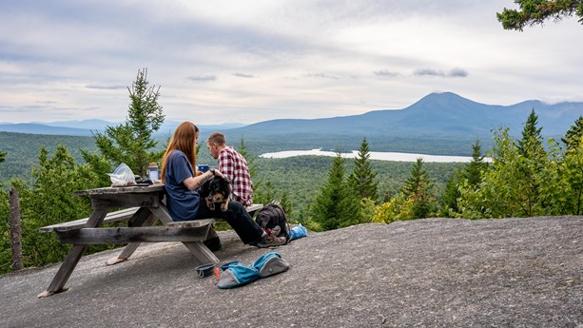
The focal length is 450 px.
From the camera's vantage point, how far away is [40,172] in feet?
96.6

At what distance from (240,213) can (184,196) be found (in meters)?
0.81

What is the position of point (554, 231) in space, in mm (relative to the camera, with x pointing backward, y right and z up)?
(-4985, 2936, -753)

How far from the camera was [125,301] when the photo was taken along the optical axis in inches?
206

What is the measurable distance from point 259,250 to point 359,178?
181 feet

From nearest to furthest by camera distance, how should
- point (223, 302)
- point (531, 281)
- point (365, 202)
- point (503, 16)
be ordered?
point (531, 281), point (223, 302), point (503, 16), point (365, 202)

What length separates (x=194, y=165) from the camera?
6.25 metres

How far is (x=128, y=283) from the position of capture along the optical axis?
236 inches

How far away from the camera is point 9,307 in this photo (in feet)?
20.1

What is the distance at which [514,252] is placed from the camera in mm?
4481

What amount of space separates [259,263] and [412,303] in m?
2.03

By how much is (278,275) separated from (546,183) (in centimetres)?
504

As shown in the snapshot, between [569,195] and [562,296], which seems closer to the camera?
[562,296]

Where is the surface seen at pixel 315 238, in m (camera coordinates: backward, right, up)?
(-6.90, 0.37, -1.14)

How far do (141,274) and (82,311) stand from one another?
3.87ft

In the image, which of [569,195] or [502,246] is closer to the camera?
[502,246]

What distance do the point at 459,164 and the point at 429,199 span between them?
15.8 m

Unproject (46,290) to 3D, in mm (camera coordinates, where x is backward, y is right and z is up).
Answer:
(-6411, -3493, -1801)

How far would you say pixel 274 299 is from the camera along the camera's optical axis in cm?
432

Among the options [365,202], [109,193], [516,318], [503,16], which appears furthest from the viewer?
[365,202]

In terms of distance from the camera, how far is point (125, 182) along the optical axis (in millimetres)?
6185

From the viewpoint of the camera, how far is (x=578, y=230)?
4851 mm

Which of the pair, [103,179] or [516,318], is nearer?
[516,318]
